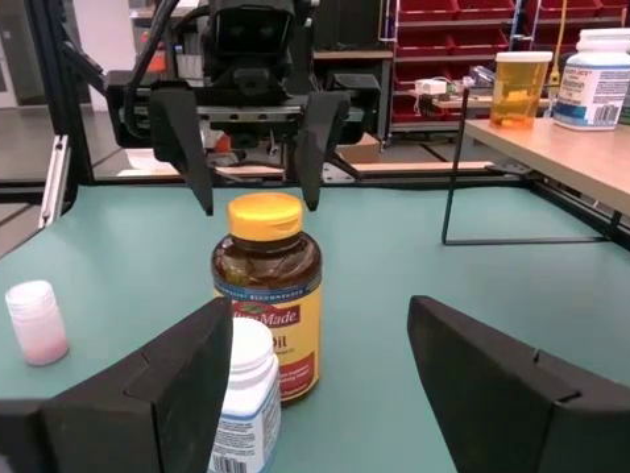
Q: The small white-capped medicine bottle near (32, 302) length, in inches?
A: About 2.6 inches
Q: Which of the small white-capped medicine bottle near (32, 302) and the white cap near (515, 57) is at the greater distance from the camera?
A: The white cap
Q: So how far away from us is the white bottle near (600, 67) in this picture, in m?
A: About 0.344 metres
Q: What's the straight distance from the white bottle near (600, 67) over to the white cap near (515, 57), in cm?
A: About 6.5 centimetres
